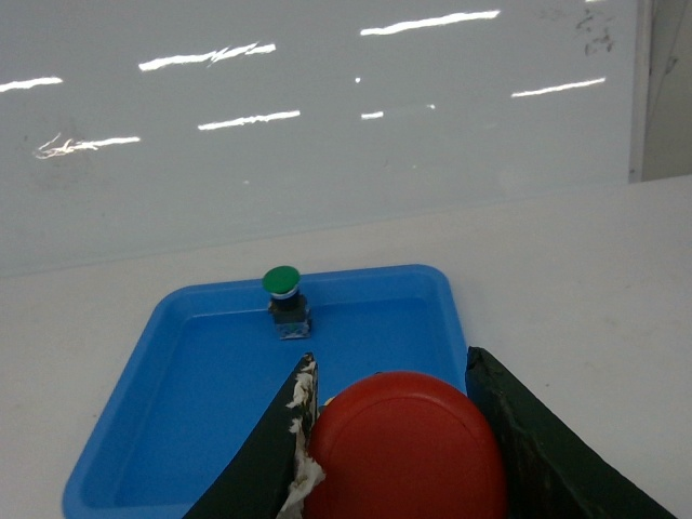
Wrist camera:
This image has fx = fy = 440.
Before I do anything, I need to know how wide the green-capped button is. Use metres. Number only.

0.035

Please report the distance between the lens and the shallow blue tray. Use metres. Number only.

0.447

